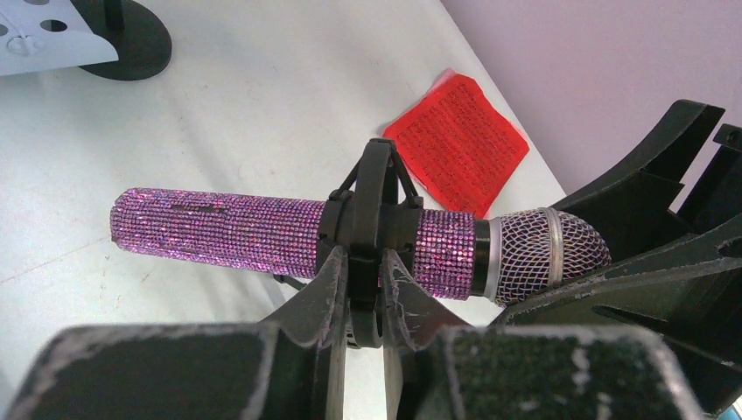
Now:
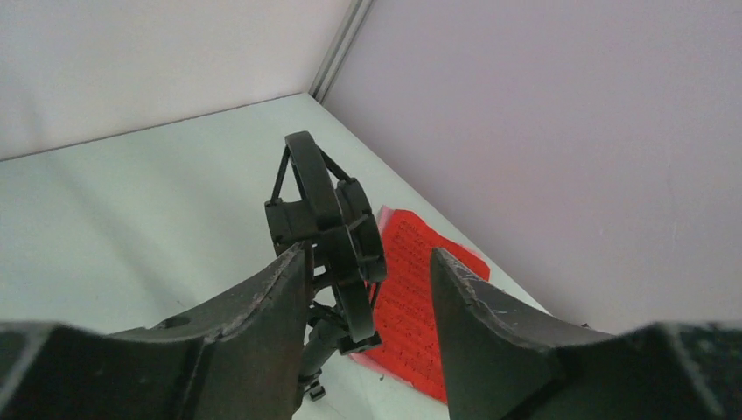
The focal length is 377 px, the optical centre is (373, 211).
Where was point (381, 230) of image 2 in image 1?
[441, 83]
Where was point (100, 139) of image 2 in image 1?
out of view
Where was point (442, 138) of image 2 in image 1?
[523, 20]
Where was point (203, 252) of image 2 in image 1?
[297, 43]
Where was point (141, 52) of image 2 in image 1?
out of view
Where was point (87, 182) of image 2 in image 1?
out of view
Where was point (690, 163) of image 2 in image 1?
out of view
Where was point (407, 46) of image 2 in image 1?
out of view
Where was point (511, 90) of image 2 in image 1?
out of view
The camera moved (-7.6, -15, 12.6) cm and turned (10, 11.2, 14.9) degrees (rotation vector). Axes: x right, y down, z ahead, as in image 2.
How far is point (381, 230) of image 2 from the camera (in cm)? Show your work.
In image 1: (441, 83)
Lens distortion: small
With the camera's turn undone = (441, 83) rotated by (-10, -11.2, -14.9) degrees = (341, 150)
Parallax in y = 150 − 230 = -80 px
Pixels from centre = 150 − 211 = -61 px
Depth = (focal length × move down − pixels from centre × move ahead) ÷ parallax = (377 × (-15) − (-61) × 12.6) ÷ (-80) = (-5655 − (-768.6)) ÷ (-80) = -4886.4 ÷ (-80) = 61.1 cm
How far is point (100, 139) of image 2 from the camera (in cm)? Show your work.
In image 1: out of view, so can't triangulate
Estimated depth ≈ 46.7 cm
